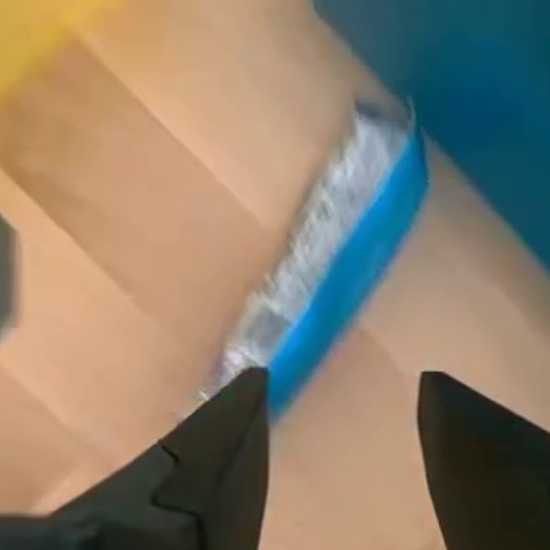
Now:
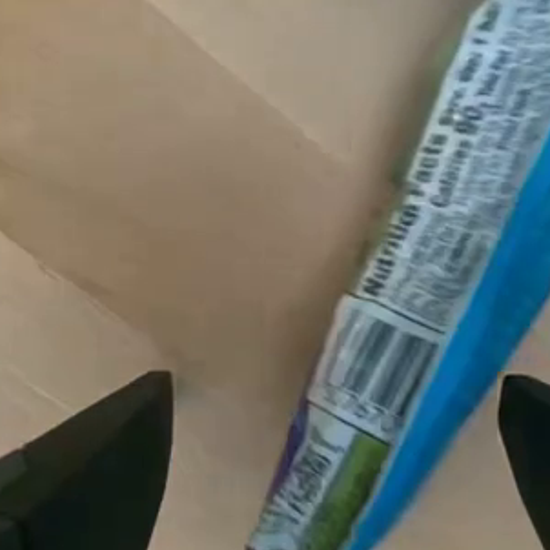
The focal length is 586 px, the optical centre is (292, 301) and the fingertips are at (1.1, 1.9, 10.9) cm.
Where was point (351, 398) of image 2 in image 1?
[247, 343]
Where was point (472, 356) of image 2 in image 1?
[312, 331]
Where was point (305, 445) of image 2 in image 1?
[224, 364]
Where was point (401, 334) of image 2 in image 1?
[281, 316]
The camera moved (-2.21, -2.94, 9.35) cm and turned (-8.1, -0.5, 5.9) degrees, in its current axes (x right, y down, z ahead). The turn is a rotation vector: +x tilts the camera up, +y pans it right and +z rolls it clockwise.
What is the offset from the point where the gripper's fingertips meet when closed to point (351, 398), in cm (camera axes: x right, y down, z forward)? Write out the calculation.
Match in image 1: (247, 343)
Lens distortion: small
With the camera's turn undone = (247, 343) rotated by (8.1, 0.5, -5.9) degrees = (252, 264)
Disparity in y = 264 - 398 = -134 px
Pixels from centre = 264 - 301 = -37 px
Depth = (focal length * move down - pixels from centre * move ahead) / disparity = (586 * (-2.94) - (-37) * 9.35) / (-134) = (-1722.84 - (-345.95)) / (-134) = -1376.89 / (-134) = 10.3 cm
Right of the camera = (x - centre x) * depth / focal length = (351 - 292) * 10.3 / 586 = 1.0 cm
Down from the camera = (y - centre y) * depth / focal length = (398 - 301) * 10.3 / 586 = 1.7 cm
From the fingertips = (right, down, depth) - fingertips = (1.0, 1.7, 10.3) - (1.1, 1.9, 10.9) = (-0.1, -0.2, -0.6) cm
Between the fingers? yes
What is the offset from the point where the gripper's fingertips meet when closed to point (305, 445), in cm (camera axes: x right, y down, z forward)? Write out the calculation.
Match in image 1: (224, 364)
Lens distortion: small
With the camera's turn undone = (224, 364) rotated by (8.1, 0.5, -5.9) degrees = (232, 287)
Disparity in y = 287 - 445 = -158 px
Pixels from centre = 287 - 301 = -14 px
Depth = (focal length * move down - pixels from centre * move ahead) / disparity = (586 * (-2.94) - (-14) * 9.35) / (-158) = (-1722.84 - (-130.9)) / (-158) = -1591.94 / (-158) = 10.1 cm
Right of the camera = (x - centre x) * depth / focal length = (305 - 292) * 10.1 / 586 = 0.2 cm
Down from the camera = (y - centre y) * depth / focal length = (445 - 301) * 10.1 / 586 = 2.5 cm
From the fingertips = (right, down, depth) - fingertips = (0.2, 2.5, 10.1) - (1.1, 1.9, 10.9) = (-0.9, 0.6, -0.8) cm
Between the fingers? yes
